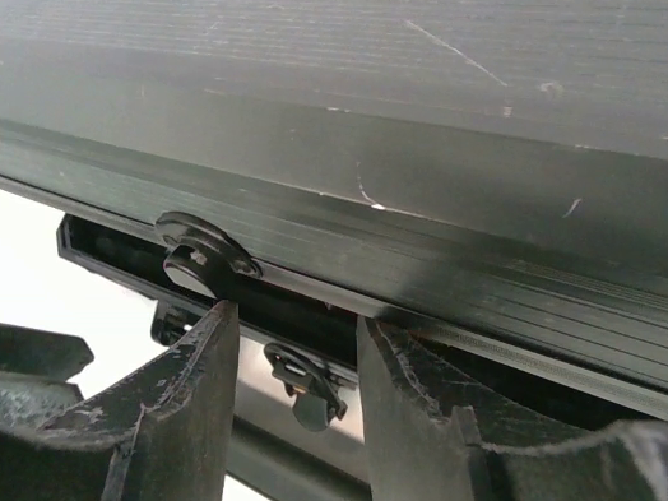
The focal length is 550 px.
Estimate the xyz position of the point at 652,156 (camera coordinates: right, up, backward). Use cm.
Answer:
(4.4, 1.3, -7.9)

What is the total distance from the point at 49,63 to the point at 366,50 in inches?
3.50

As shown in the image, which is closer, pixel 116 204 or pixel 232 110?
pixel 232 110

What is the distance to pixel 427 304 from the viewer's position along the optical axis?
0.379 feet

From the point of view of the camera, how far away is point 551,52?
0.318 ft

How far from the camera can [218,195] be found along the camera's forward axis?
12.7 cm

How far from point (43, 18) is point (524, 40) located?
0.142 metres

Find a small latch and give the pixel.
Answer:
(307, 383)

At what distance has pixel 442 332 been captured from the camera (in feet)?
0.390

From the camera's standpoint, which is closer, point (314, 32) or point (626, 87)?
point (626, 87)

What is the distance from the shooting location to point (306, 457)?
236mm

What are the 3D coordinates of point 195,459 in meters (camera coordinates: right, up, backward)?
(-0.022, -0.032, -0.084)

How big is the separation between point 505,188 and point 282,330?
89 mm

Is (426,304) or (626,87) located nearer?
(626,87)

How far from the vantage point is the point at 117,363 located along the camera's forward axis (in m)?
0.299

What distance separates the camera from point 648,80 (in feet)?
0.287

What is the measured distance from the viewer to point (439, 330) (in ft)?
0.390

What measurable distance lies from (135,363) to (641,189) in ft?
0.895
